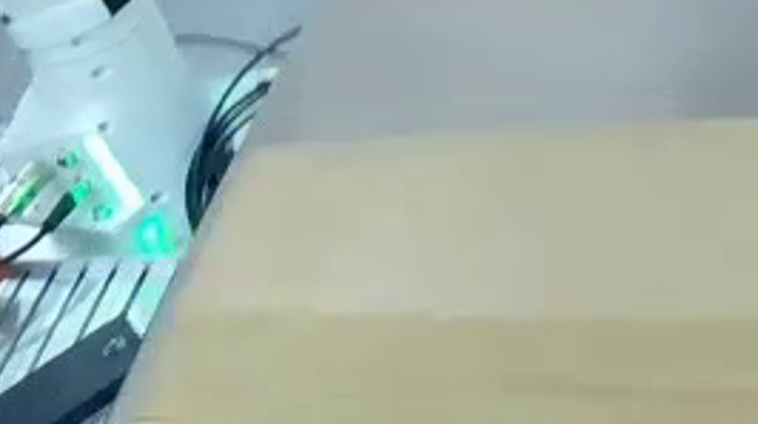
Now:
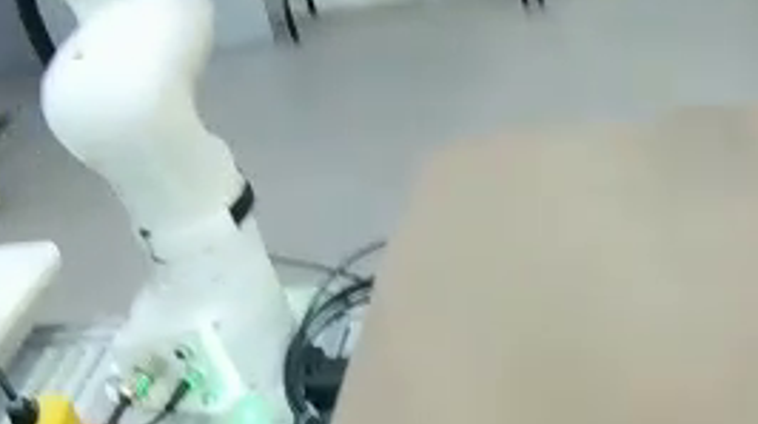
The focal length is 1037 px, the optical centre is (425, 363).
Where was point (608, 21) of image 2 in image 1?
out of view
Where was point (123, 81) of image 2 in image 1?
out of view
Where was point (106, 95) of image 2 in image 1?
out of view
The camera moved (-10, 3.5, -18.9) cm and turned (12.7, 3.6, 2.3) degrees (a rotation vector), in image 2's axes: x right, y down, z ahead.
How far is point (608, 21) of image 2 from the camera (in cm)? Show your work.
Same point in image 1: out of view, so can't triangulate
Depth by eye ≈ 329.6 cm
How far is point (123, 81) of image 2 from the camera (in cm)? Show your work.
Same point in image 1: out of view, so can't triangulate
Depth by eye ≈ 73.1 cm
